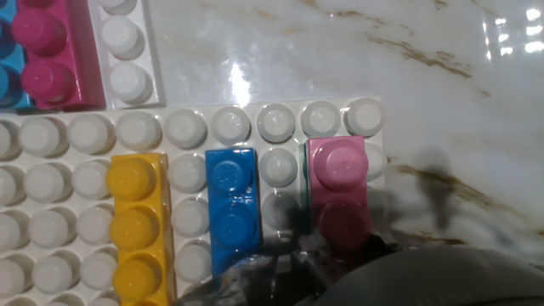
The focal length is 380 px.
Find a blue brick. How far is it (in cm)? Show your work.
Position in the image: (233, 204)
Opposite edges: (209, 213), (258, 210)
Size in pixels = sqrt((258 - 209)^2 + (213 - 210)^2) = 49 px
Actual size: about 3.1 cm
Distance from the camera = focal length * actual size / size in pixels = 380 * 3.1 / 49 = 24.0 cm
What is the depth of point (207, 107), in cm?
25.7
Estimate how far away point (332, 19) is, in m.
0.30
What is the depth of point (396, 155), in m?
0.31
